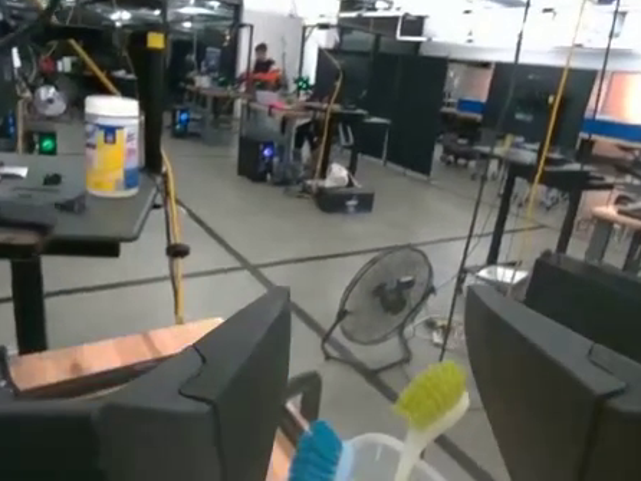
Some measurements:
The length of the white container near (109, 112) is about 21.5 centimetres.
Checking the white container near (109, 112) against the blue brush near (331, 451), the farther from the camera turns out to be the white container.
